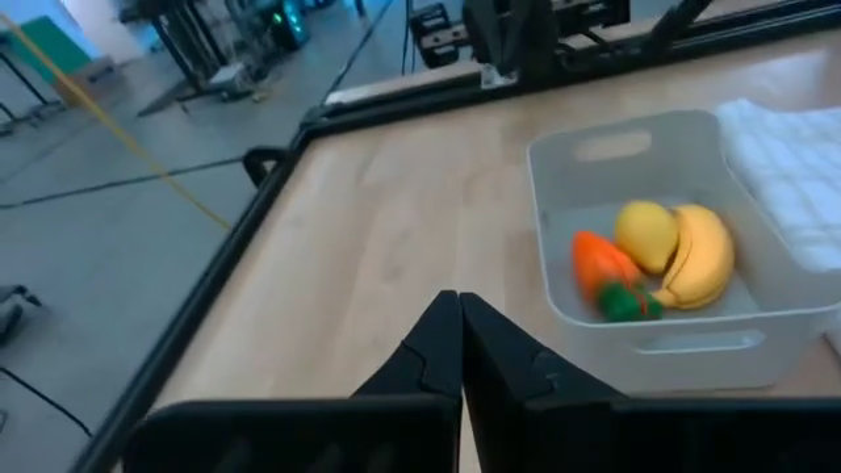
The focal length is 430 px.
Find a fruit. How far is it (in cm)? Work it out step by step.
Pixel: (647, 225)
Opposite edges: (633, 259), (660, 205)
Size in the image = √((660 - 633)² + (259 - 205)²) = 60 px
Physical size ≈ 4.5 cm
Depth = focal length · physical size / size in the image = 430 · 4.5 / 60 = 32.2 cm
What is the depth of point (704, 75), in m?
0.49
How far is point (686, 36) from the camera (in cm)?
53.9
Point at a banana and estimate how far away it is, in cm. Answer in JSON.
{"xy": [699, 273], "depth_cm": 27.7}
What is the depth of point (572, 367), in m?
0.07
